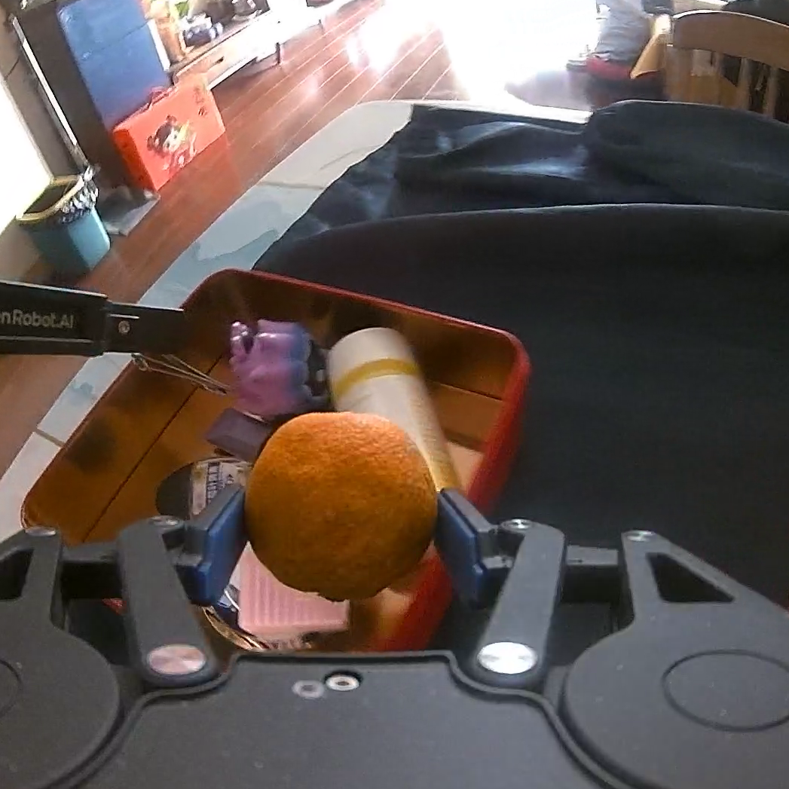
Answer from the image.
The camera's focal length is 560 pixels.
- How wide does the hand have to open to take the orange? Report lengths in inches. Answer in JSON.
- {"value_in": 1.7}
- nearer the camera? the dark cloth at 726,297 or the orange
Answer in JSON.
- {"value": "orange"}
